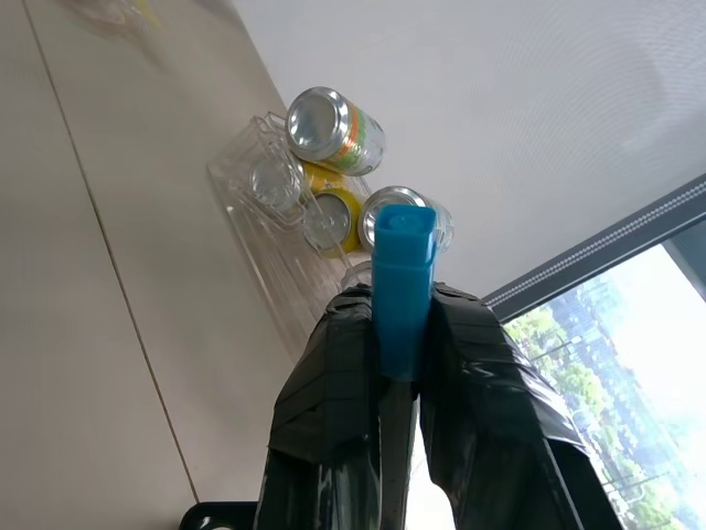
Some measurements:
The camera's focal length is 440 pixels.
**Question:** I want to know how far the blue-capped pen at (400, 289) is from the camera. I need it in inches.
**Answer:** 3.0 in

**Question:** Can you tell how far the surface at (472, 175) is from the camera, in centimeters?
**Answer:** 68.5 cm

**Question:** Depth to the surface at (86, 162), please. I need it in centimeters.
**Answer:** 29.0 cm

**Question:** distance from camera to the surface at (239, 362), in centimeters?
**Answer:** 30.2 cm

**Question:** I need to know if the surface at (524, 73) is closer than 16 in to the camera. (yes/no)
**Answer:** no

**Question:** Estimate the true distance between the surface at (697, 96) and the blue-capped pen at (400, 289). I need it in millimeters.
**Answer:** 729 mm

